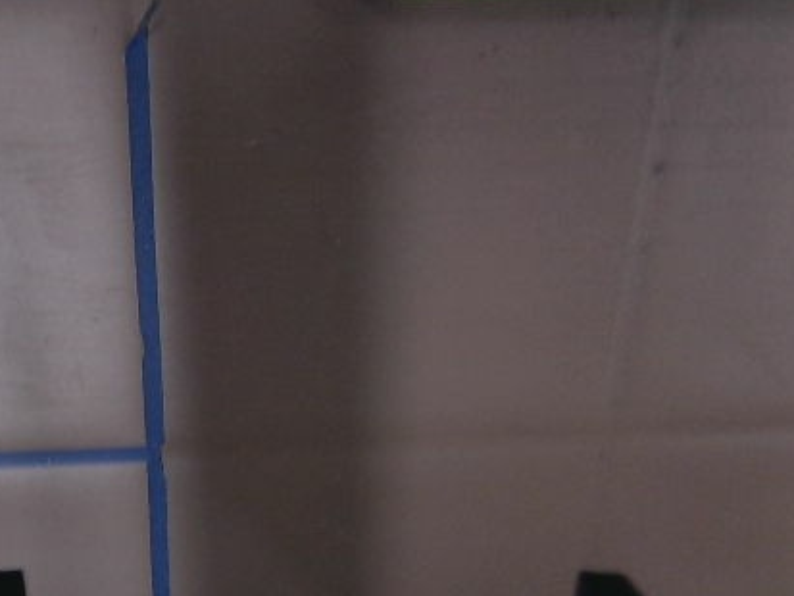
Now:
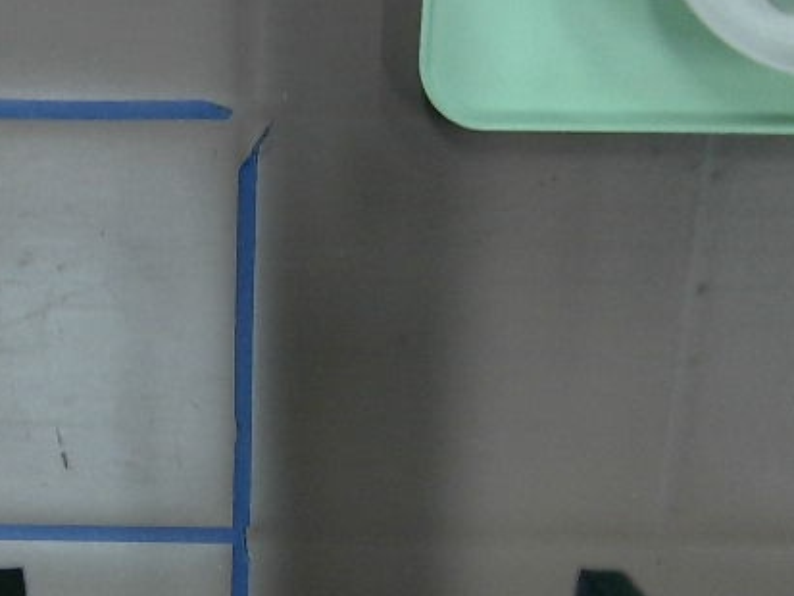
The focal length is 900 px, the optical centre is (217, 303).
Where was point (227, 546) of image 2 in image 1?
[141, 465]
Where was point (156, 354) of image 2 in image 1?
[44, 267]
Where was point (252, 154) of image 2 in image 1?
[140, 31]
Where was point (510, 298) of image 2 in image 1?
[443, 189]
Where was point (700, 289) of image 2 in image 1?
[653, 171]
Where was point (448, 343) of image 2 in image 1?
[374, 241]
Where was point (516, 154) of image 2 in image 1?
[451, 21]
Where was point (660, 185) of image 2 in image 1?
[614, 54]
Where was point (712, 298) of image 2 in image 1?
[665, 181]
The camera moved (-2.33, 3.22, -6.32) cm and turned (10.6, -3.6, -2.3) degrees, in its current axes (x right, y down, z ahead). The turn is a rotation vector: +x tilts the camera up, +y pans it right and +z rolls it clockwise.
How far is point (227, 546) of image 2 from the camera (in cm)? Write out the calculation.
Match in image 1: (141, 465)
Lens distortion: small
Corrected for the turn = (141, 465) rotated by (-10.6, 3.6, 2.3) degrees = (185, 642)
Shift in y = 642 - 546 = 96 px
Pixels from centre = 642 - 303 = 339 px
Depth = (focal length × move down - pixels from centre × move ahead) / shift = (900 × 3.22 - 339 × (-6.32)) / 96 = (2898 - (-2142.48)) / 96 = 5040.48 / 96 = 52.5 cm
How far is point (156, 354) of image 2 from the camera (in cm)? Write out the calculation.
Match in image 1: (44, 267)
Lens distortion: small
Corrected for the turn = (44, 267) rotated by (-10.6, 3.6, 2.3) degrees = (99, 428)
Shift in y = 428 - 354 = 74 px
Pixels from centre = 428 - 303 = 125 px
Depth = (focal length × move down - pixels from centre × move ahead) / shift = (900 × 3.22 - 125 × (-6.32)) / 74 = (2898 - (-790)) / 74 = 3688 / 74 = 49.8 cm
